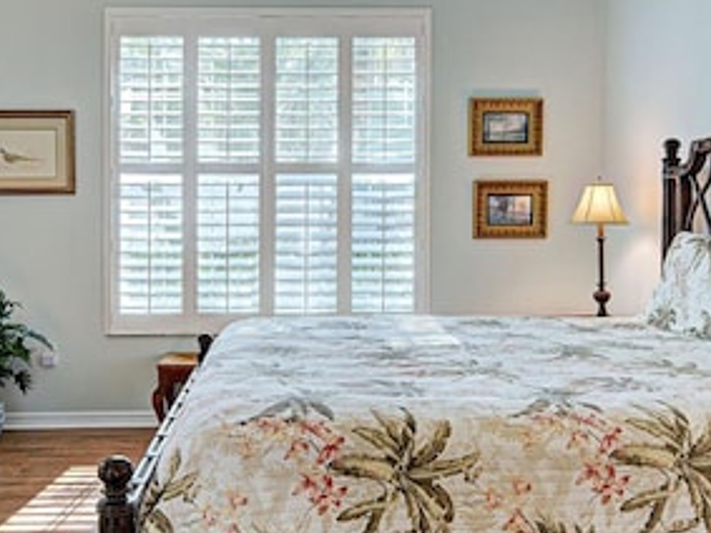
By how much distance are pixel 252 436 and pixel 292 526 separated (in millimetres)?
182

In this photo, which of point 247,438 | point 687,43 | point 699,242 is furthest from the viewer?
point 687,43

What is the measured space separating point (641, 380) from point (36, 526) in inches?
97.6

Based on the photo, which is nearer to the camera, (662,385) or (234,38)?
(662,385)

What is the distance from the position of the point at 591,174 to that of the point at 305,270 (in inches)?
65.9

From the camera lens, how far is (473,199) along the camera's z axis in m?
5.81

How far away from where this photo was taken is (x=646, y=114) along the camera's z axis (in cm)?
510

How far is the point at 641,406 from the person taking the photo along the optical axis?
6.61 feet

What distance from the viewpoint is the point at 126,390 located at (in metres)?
5.85

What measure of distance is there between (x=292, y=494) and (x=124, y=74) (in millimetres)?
4290

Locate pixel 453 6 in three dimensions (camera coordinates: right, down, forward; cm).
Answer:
(54, -141, 579)

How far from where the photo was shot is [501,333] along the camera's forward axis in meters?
3.51

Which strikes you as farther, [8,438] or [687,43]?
[8,438]

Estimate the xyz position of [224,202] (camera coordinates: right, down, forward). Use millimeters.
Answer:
(-703, -343, 5811)

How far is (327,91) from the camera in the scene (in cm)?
580

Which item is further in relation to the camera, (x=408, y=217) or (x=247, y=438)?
(x=408, y=217)

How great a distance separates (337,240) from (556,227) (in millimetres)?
1219

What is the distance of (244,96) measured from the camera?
5.80 meters

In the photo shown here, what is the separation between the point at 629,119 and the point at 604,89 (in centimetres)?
46

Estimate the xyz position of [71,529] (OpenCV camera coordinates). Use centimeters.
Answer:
(-102, 95, 384)

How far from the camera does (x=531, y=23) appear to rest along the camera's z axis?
5796 millimetres

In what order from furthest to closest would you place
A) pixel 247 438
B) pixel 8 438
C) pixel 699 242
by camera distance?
pixel 8 438
pixel 699 242
pixel 247 438

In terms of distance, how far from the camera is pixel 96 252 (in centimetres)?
583
